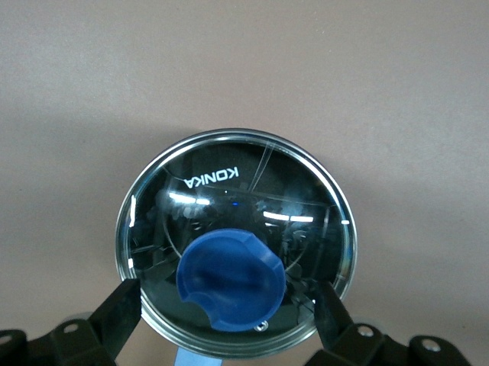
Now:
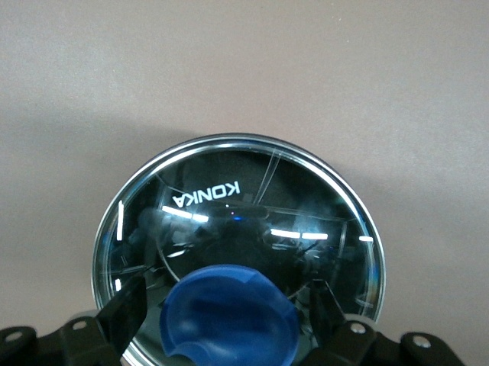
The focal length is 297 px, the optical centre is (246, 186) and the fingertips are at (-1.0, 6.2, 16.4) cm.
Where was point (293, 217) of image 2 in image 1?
[283, 203]
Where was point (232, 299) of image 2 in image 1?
[233, 257]
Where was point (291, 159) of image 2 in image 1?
[281, 150]
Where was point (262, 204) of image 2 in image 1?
[256, 191]
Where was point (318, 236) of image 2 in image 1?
[305, 219]
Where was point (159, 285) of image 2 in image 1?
[168, 261]
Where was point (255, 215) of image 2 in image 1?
[250, 200]
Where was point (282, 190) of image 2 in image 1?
[273, 179]
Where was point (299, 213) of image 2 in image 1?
[288, 199]
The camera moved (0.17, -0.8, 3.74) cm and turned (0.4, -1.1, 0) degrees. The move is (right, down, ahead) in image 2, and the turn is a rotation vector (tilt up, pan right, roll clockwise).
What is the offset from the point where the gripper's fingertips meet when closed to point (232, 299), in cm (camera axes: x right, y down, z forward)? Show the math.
Match in image 1: (233, 257)
Lens distortion: small
Corrected for the turn = (233, 257) rotated by (-0.4, 1.1, 0) degrees = (239, 259)
Disparity in y = 259 - 299 = -40 px
Pixels from centre = 259 - 186 = 73 px
Depth = (focal length · move down - pixels from centre · move ahead) / disparity = (297 · (-0.8) - 73 · 3.74) / (-40) = (-237.6 - 273.02) / (-40) = -510.62 / (-40) = 12.8 cm
Right of the camera = (x - centre x) · depth / focal length = (232 - 246) · 12.8 / 297 = -0.6 cm
Down from the camera = (y - centre y) · depth / focal length = (299 - 186) · 12.8 / 297 = 4.9 cm
From the fingertips = (right, down, depth) - fingertips = (-0.6, 4.9, 12.8) - (-1.0, 6.2, 16.4) = (0.4, -1.3, -3.6) cm
Between the fingers? maybe
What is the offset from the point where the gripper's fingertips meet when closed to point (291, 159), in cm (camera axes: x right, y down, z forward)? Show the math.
Match in image 1: (281, 150)
Lens distortion: small
Corrected for the turn = (281, 150) rotated by (-0.4, 1.1, 0) degrees = (287, 152)
Disparity in y = 152 - 159 = -7 px, too small to triangulate
Depth by eye ≈ 16.5 cm
Right of the camera = (x - centre x) · depth / focal length = (291 - 246) · 16.5 / 297 = 2.5 cm
Down from the camera = (y - centre y) · depth / focal length = (159 - 186) · 16.5 / 297 = -1.5 cm
From the fingertips = (right, down, depth) - fingertips = (2.5, -1.5, 16.5) - (-1.0, 6.2, 16.4) = (3.5, -7.7, 0.1) cm
Between the fingers? no
